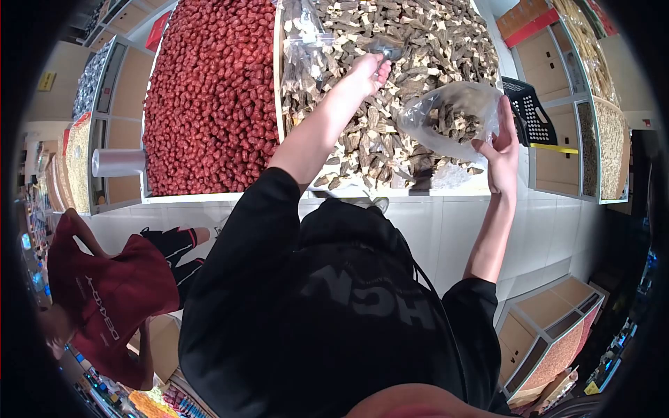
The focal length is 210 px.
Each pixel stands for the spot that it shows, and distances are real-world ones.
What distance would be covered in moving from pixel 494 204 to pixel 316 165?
0.304 metres

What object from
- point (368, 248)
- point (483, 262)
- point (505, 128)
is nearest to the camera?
point (505, 128)

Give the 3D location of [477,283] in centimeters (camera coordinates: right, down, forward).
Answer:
(25.5, 14.9, 31.9)

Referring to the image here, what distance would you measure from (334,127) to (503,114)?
0.279m

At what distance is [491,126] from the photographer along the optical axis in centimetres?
25.7

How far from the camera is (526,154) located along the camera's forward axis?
1.399m

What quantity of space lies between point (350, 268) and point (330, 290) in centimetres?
8.1

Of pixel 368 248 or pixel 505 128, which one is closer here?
pixel 505 128

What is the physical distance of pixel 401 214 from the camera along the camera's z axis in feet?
4.944

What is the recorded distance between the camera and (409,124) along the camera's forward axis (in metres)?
0.415

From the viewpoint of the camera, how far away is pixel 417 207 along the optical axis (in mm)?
1468

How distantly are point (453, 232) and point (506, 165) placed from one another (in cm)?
141.1

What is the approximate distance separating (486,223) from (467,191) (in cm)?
34.3

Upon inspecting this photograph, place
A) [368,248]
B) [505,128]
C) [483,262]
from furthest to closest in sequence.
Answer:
[368,248] > [483,262] > [505,128]

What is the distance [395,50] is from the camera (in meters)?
0.376

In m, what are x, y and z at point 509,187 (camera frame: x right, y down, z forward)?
(0.259, -0.026, 0.250)

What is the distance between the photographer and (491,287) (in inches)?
12.08

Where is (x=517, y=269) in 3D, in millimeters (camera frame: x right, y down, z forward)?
(1855, 690, 1570)

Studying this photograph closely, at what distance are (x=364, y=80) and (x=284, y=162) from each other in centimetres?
19.7

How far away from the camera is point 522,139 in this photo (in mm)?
801

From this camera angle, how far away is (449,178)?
1.897ft
